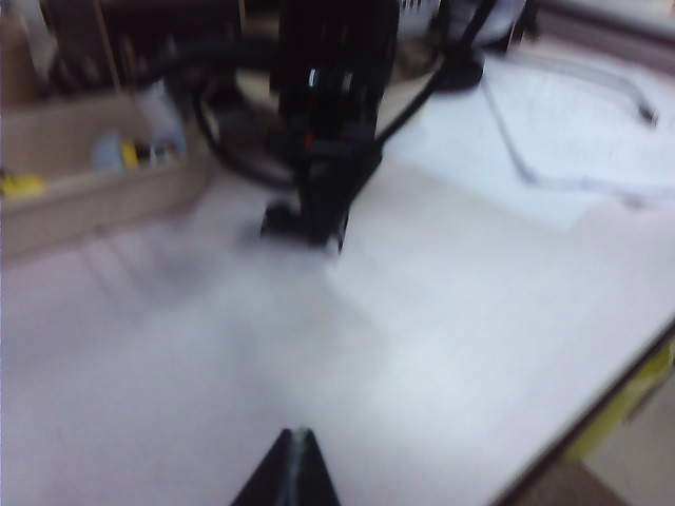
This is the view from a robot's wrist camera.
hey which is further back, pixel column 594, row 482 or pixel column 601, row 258 pixel column 594, row 482
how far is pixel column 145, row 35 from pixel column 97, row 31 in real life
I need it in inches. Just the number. 1.2
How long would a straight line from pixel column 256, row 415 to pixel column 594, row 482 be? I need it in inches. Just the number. 37.1
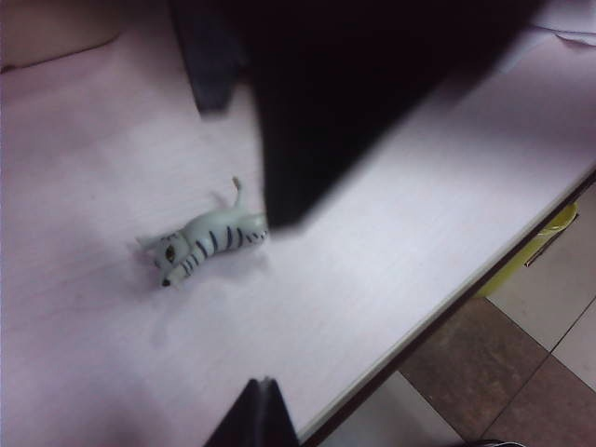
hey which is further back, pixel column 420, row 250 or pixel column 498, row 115 pixel column 498, row 115
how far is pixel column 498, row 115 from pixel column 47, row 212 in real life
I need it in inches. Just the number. 9.9
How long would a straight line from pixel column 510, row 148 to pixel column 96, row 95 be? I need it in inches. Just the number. 9.4
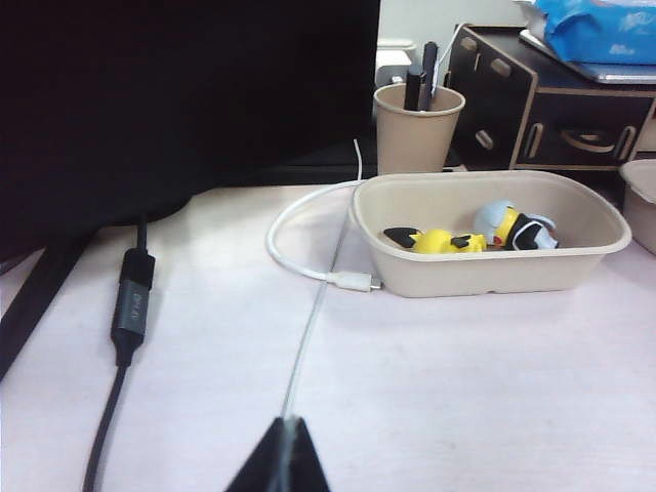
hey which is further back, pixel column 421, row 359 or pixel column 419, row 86 pixel column 419, row 86
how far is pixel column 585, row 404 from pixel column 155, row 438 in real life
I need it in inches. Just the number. 9.0
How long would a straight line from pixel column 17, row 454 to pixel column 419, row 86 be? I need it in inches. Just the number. 13.0
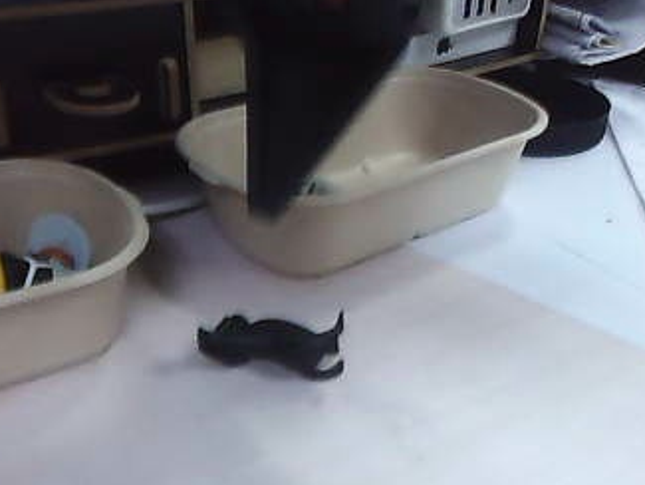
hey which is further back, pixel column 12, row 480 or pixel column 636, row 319 pixel column 636, row 319
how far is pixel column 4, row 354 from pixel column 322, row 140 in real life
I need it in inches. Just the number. 5.5
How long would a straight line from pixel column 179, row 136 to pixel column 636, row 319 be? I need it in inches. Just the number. 8.9
